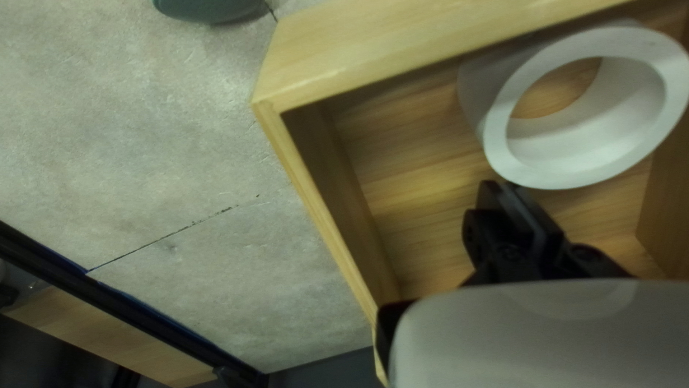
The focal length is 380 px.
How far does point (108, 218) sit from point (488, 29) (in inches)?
13.85

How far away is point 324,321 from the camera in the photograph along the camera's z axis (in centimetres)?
47.7

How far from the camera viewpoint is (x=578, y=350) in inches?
2.66

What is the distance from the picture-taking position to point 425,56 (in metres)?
0.091

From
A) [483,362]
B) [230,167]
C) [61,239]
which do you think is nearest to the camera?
[483,362]

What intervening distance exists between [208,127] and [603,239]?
0.266 m

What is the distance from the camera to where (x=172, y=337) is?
460 mm

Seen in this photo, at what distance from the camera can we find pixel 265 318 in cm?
46.8

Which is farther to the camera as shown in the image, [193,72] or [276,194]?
[276,194]

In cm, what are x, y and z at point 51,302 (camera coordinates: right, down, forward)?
(-32.7, 11.9, 42.8)

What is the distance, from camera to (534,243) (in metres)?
0.121

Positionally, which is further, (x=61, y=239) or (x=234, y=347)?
(x=234, y=347)

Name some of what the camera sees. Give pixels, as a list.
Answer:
- tilted white ring [581, 102]

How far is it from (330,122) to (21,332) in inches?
29.15

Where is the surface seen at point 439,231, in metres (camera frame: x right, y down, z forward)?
(0.053, 0.020, 0.218)

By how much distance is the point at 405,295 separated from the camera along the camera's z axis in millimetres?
248

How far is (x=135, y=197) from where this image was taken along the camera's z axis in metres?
0.321

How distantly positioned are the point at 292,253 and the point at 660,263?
0.926 feet
